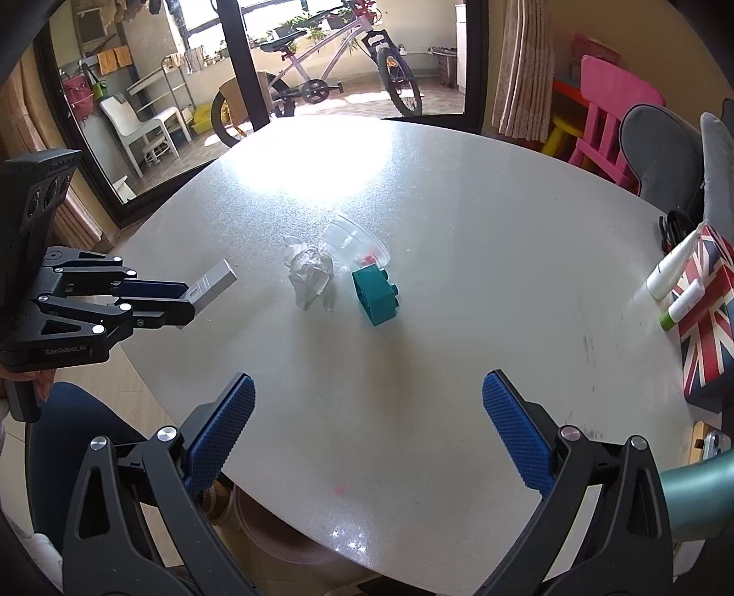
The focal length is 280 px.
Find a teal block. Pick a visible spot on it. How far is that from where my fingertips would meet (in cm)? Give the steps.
Where the fingertips would meet: at (369, 375), depth ≈ 12.9 cm
Teal block: at (375, 292), depth ≈ 19.3 cm
Forward = object depth - fingertip depth = 19.3 - 12.9 = 6.4 cm
Right of the fingertips ≈ 0.5 cm
Down from the fingertips ≈ -4.0 cm
Total distance = sqrt(forward^2 + right^2 + down^2) = sqrt(6.4^2 + 0.5^2 + (-4.0)^2) = 7.6 cm
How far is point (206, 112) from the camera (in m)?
2.01
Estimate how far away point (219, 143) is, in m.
1.71
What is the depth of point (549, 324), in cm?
19.4
